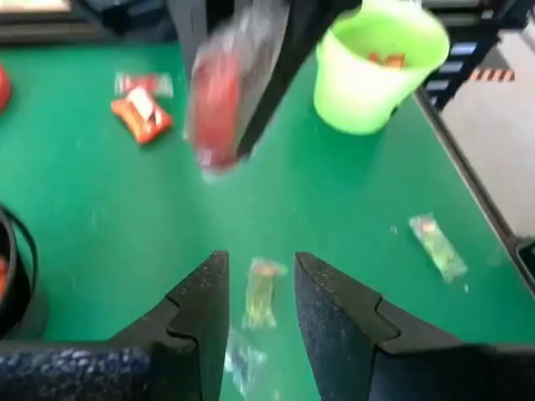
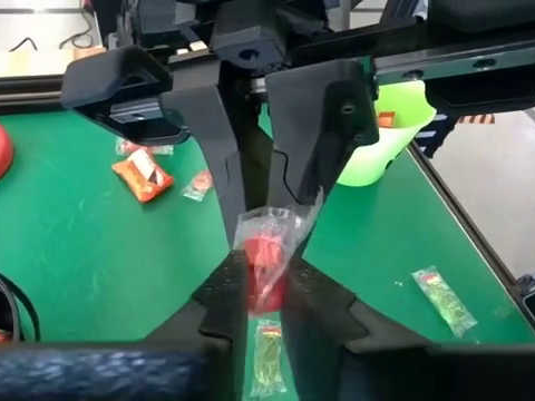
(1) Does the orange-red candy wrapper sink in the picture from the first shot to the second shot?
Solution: yes
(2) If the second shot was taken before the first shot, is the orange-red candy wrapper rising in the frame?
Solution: yes
